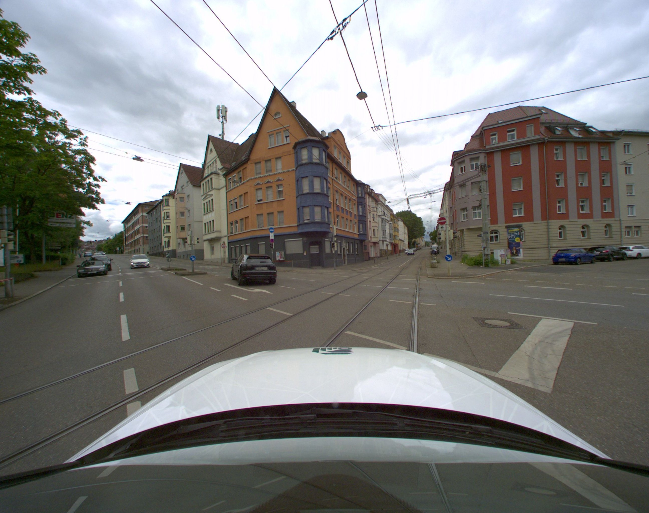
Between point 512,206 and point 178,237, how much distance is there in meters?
58.8

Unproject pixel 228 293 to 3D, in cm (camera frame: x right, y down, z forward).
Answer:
(-427, 162, 1037)

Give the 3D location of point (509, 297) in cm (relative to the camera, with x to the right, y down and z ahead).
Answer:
(602, 140, 810)

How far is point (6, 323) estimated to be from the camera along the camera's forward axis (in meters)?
7.15

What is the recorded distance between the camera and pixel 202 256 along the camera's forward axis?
48.0 m

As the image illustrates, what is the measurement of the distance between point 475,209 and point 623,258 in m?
14.5

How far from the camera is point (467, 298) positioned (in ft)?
26.6

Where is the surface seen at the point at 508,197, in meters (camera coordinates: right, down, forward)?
(23.43, -7.41, 31.78)

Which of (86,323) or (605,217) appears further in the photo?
(605,217)

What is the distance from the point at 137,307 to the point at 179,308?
66.3 inches

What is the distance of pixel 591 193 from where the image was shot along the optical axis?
30732mm

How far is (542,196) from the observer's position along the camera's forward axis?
30.4 metres

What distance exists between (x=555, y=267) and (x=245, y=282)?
24095mm

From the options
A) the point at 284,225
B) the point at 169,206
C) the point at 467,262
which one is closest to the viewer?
the point at 467,262

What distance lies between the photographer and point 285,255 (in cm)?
2966

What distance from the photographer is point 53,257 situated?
2897 cm

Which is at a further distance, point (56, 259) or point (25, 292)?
point (56, 259)

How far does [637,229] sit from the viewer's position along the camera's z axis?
3186 centimetres

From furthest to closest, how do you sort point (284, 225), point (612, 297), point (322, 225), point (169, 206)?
point (169, 206) > point (284, 225) > point (322, 225) > point (612, 297)

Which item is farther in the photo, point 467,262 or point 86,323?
point 467,262

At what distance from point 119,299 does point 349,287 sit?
9.66 metres

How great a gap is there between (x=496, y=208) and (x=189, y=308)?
122 feet

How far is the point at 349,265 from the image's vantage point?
3356cm
